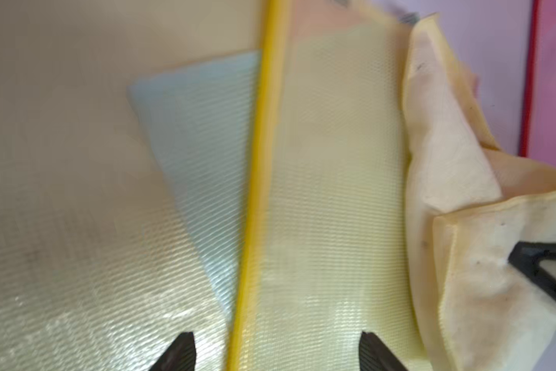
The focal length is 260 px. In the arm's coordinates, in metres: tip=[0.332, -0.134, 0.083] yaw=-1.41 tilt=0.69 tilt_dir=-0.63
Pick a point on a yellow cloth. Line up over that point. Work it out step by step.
Yellow cloth: at (487, 199)
Where the gripper would land: (217, 293)
Offset right in the picture: about 0.183 m
Offset up in the picture: about 0.051 m
Picture right, in the arm's axes = (cos(yaw), sin(yaw)) = (cos(-1.41), sin(-1.41)) = (0.160, -0.987)
Picture up, in the arm's axes = (-sin(yaw), cos(yaw)) = (0.987, 0.160)
Move = offset right * picture right + offset up * picture up = 0.183 * (0.160, -0.987) + 0.051 * (0.987, 0.160) = (0.080, -0.172) m
Target = tip + move = (0.332, -0.134) + (0.080, -0.172) = (0.412, -0.306) m
Length of the move = sqrt(0.080^2 + (-0.172)^2) = 0.190 m
Already lined up (within 0.02 m)? 0.190 >= 0.02, so no
